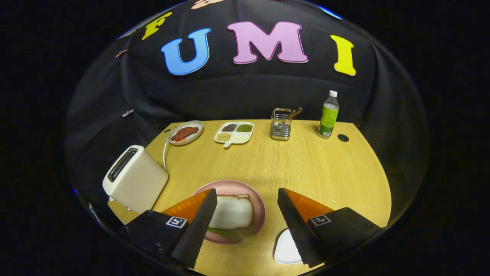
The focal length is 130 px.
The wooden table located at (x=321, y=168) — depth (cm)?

33cm

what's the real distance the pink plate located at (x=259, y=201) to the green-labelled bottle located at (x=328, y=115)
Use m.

0.39m

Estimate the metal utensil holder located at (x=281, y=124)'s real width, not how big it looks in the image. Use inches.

3in

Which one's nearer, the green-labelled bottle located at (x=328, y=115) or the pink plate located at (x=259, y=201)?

the pink plate

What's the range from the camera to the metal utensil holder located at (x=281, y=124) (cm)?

44cm

